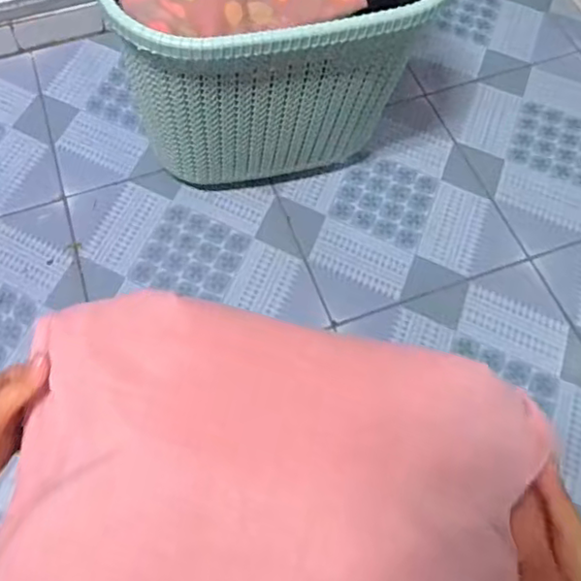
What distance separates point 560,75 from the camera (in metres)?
1.048

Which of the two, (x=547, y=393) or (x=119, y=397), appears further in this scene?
(x=547, y=393)

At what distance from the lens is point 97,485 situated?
44.5 cm

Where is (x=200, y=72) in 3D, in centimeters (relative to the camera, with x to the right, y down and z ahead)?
(-9.4, -22.6, 61.1)

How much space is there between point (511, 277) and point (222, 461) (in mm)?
611

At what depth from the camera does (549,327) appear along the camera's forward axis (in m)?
0.901

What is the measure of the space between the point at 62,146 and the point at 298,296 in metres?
0.419

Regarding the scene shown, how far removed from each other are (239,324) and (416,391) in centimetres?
12.8

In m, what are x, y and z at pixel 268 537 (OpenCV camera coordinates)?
(-0.018, 0.143, 0.433)

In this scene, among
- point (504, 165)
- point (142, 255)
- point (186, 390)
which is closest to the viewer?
point (186, 390)

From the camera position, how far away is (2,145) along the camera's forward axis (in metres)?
0.893

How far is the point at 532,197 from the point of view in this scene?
3.166 ft

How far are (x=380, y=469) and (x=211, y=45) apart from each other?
1.258ft

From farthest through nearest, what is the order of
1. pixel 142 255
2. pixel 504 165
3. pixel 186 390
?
pixel 504 165, pixel 142 255, pixel 186 390

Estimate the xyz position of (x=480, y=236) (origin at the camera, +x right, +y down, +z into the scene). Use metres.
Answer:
(0.263, -0.089, 0.939)

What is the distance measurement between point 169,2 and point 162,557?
48.8 cm

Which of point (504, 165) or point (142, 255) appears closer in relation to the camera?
point (142, 255)

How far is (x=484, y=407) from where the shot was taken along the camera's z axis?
49.3cm

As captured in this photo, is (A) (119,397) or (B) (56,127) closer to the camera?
(A) (119,397)

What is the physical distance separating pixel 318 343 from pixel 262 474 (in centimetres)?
9.1

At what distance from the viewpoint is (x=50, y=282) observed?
2.764ft

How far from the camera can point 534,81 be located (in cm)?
103.6

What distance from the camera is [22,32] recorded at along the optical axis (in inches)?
36.22
